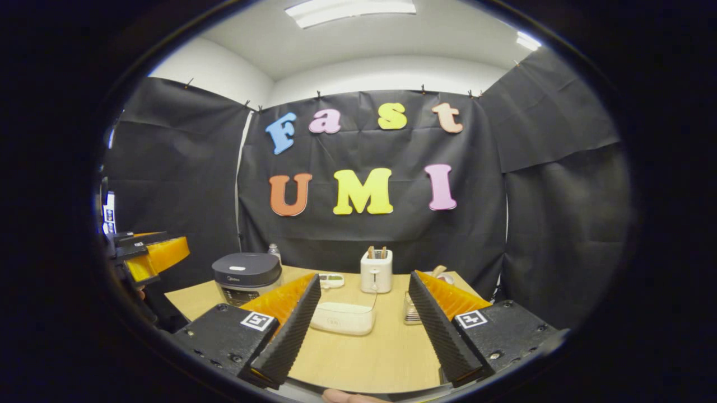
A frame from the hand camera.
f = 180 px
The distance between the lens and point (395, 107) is one hundred twelve centimetres.
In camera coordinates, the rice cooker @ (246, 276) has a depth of forty centimetres.
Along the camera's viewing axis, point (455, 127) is one hundred three centimetres out.
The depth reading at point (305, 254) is one hundred seven centimetres.
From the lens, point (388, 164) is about one hundred eight centimetres away.
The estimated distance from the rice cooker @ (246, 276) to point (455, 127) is one hundred forty-four centimetres.
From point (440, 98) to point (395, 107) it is forty centimetres.
